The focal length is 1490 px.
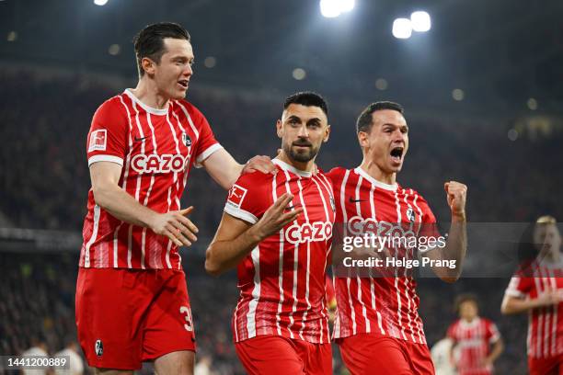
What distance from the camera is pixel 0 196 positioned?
36.0 m

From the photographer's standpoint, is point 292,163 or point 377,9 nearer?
point 292,163

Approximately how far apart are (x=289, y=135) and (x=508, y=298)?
504cm

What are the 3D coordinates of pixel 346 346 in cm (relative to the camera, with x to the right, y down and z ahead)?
(39, 97, 905)

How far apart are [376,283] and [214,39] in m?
33.2

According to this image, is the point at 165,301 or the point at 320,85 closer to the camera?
the point at 165,301

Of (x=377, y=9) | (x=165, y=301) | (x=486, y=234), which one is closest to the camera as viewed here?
(x=165, y=301)

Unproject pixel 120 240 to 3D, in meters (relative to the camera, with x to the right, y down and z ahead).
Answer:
(-0.88, 0.29, 8.16)

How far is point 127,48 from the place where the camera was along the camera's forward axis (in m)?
42.9

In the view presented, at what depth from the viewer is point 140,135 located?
27.2 feet

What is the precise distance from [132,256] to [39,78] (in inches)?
1394

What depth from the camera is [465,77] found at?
47.6 meters

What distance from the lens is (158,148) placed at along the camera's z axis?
8.31 meters

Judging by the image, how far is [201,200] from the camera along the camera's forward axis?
43.0m

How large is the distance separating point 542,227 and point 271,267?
5.47 m

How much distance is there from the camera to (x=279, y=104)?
1924 inches

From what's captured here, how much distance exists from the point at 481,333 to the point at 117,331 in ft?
50.7

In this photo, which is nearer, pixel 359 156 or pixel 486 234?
pixel 486 234

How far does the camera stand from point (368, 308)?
354 inches

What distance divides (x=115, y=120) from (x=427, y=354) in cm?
250

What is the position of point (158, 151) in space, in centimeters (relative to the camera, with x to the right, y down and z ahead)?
(-68, -20, 830)

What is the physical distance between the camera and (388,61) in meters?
43.7

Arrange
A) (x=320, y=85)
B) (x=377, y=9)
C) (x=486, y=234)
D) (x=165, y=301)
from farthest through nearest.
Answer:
(x=320, y=85) > (x=377, y=9) > (x=486, y=234) > (x=165, y=301)
